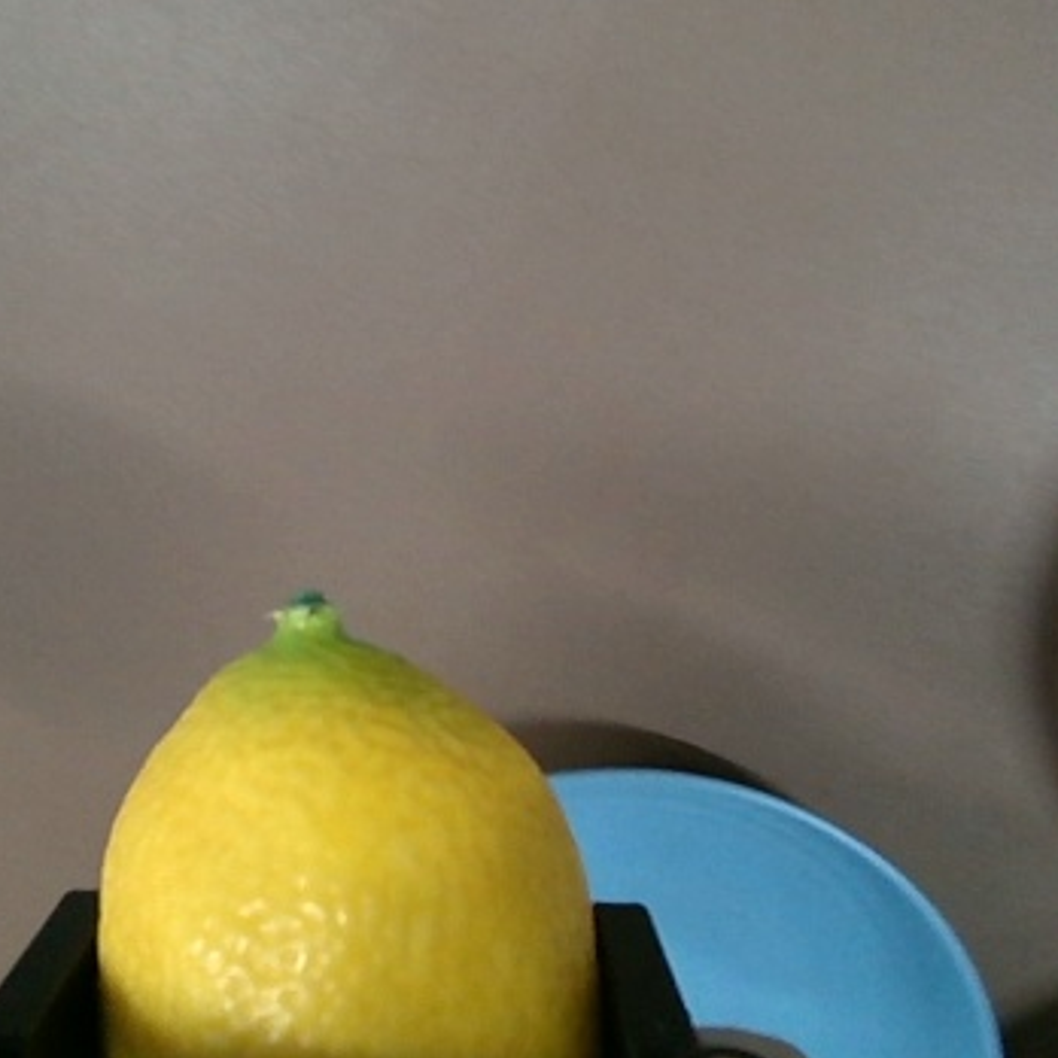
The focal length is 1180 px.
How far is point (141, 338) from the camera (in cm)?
29.7
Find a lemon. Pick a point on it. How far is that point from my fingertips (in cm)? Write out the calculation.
Where the fingertips would meet: at (355, 984), depth ≈ 16.4 cm
Lemon: at (348, 934), depth ≈ 12.2 cm
Ahead = object depth - fingertip depth = 12.2 - 16.4 = -4.2 cm
Right of the fingertips ≈ 0.2 cm
Down from the fingertips ≈ -2.1 cm
Distance = √(ahead² + right² + down²) = √((-4.2)² + 0.2² + (-2.1)²) = 4.7 cm
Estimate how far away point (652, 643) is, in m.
0.308
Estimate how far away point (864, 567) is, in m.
0.300
